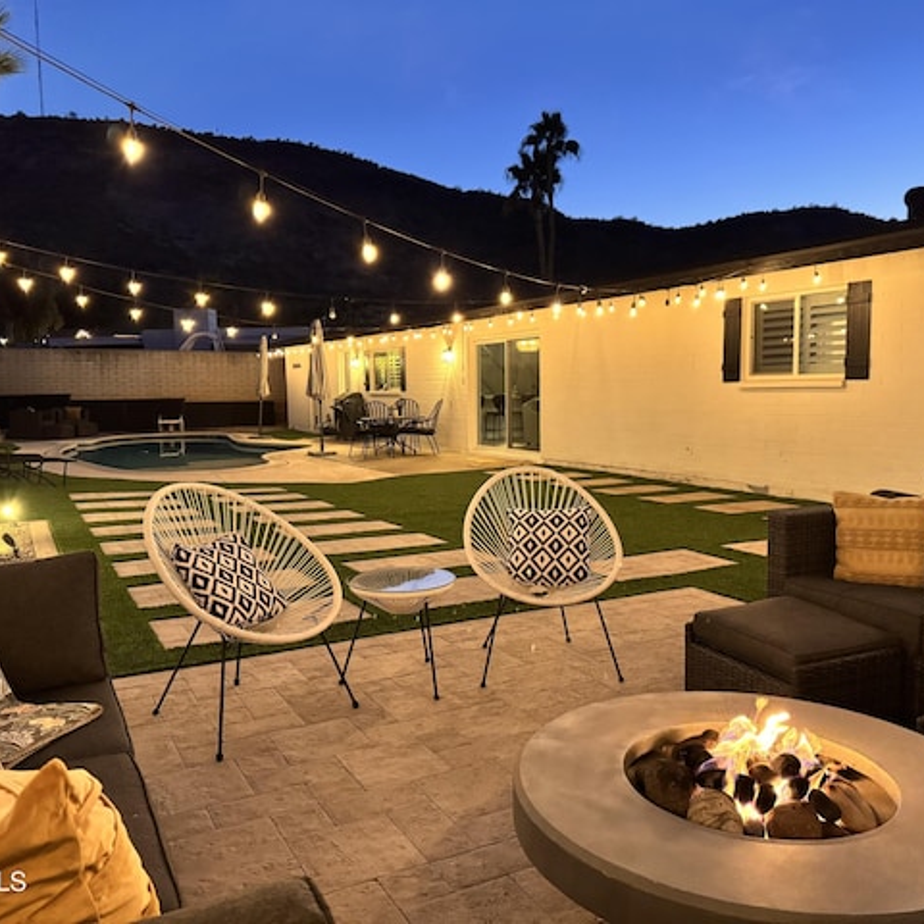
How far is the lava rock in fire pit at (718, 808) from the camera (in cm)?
162.8
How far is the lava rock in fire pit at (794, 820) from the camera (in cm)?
158.1
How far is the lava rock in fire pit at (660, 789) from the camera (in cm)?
172.9
